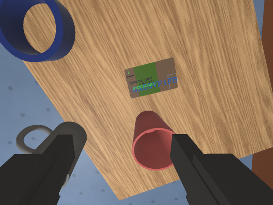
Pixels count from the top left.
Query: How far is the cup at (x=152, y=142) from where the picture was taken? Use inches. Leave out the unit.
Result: 10.4
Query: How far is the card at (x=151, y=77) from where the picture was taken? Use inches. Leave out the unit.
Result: 10.2
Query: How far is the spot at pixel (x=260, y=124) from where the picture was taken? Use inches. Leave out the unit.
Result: 12.0
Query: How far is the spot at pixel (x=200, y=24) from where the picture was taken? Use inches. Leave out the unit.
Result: 9.4
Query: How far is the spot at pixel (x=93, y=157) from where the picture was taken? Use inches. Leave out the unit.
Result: 12.0
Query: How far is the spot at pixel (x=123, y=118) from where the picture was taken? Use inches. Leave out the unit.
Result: 11.1
